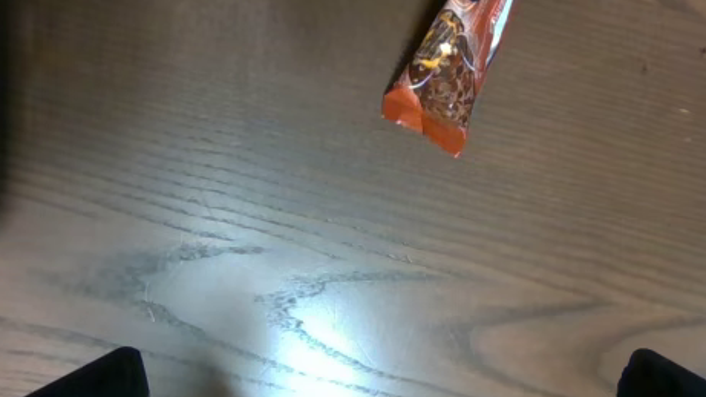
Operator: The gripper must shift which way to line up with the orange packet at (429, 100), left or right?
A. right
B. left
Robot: A
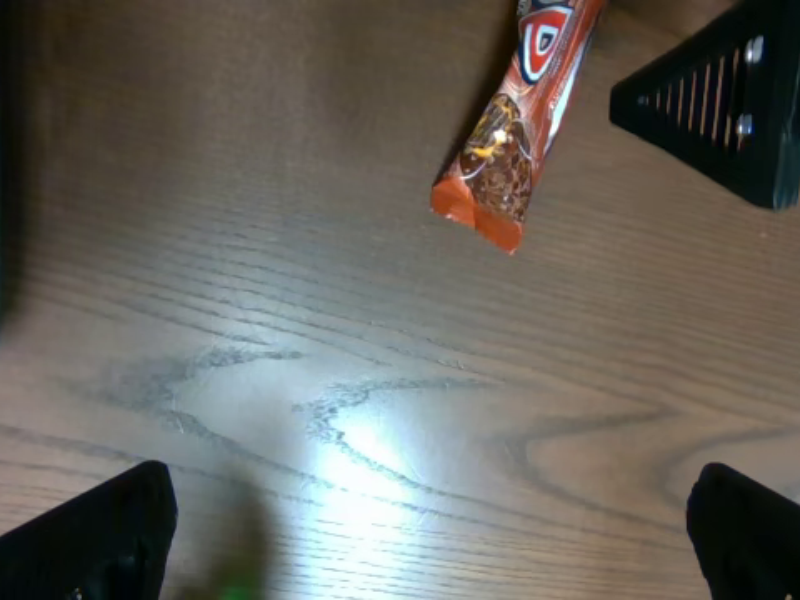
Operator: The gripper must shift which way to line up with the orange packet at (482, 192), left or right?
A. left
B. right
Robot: B
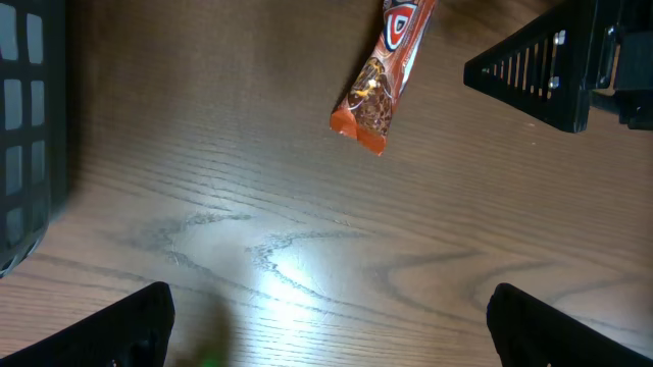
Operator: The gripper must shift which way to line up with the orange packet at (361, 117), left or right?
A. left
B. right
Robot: B
